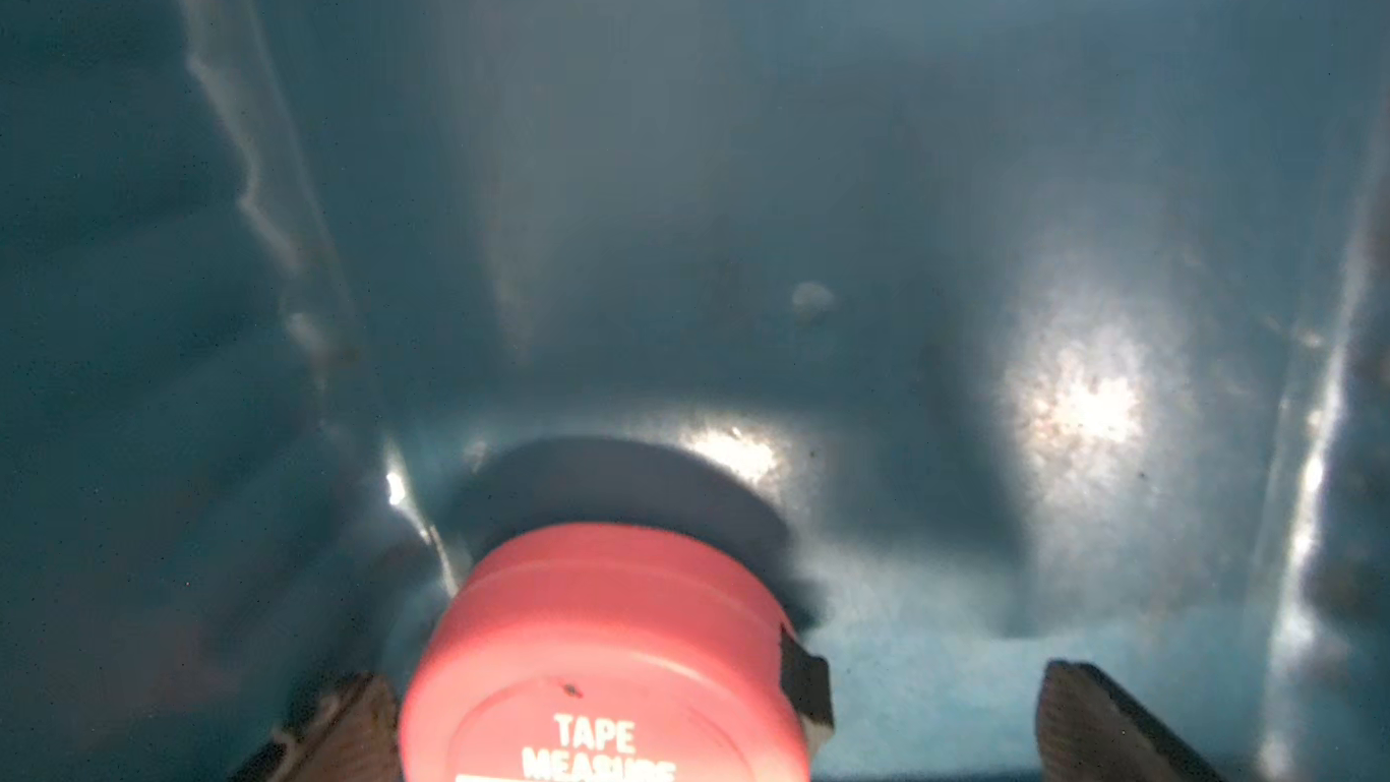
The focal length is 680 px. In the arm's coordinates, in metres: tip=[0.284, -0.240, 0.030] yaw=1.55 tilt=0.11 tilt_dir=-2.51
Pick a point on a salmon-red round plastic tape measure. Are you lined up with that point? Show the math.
Salmon-red round plastic tape measure: at (607, 739)
Spot straight below the gripper: (691, 692)
Error right in the picture ≈ -0.010 m
Error up in the picture ≈ 0.001 m
Picture right, in the arm's axes = (cos(yaw), sin(yaw)) = (cos(1.55), sin(1.55)) = (0.021, 1.000)
Picture up, in the arm's axes = (-sin(yaw), cos(yaw)) = (-1.000, 0.021)
Move = error right × picture right + error up × picture up = -0.010 × (0.021, 1.000) + 0.001 × (-1.000, 0.021) = (-0.001, -0.010) m
New position = tip + move = (0.284, -0.240) + (-0.001, -0.010) = (0.283, -0.250) m
Length of the move = √((-0.001)² + (-0.010)²) = 0.010 m
Lined up (within 0.02 m)? 0.010 < 0.02, so yes
